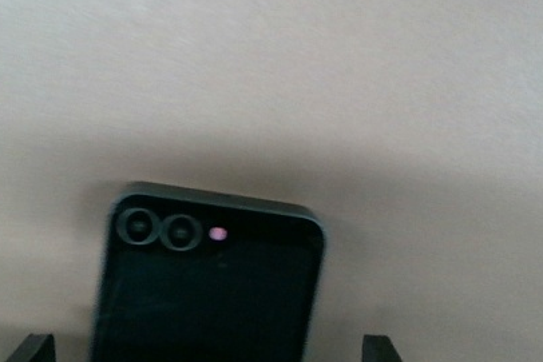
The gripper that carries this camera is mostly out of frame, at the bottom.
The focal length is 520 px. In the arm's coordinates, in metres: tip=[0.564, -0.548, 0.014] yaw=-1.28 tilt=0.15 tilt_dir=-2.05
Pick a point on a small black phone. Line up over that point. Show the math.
Small black phone: at (206, 293)
Going straight down, the gripper lands at: (209, 347)
Offset right in the image ≈ 0.000 m
Offset up in the image ≈ 0.020 m
Image right, in the arm's axes = (cos(yaw), sin(yaw)) = (cos(-1.28), sin(-1.28)) = (0.287, -0.958)
Image up, in the arm's axes = (-sin(yaw), cos(yaw)) = (0.958, 0.287)
Move = offset right × image right + offset up × image up = 0.000 × (0.287, -0.958) + 0.020 × (0.958, 0.287) = (0.019, 0.006) m
Target = tip + move = (0.564, -0.548) + (0.019, 0.006) = (0.583, -0.542) m
Length of the move = √(0.019² + 0.006²) = 0.01992 m
Lined up before the move (within 0.02 m)? 0.01992 < 0.02, so yes
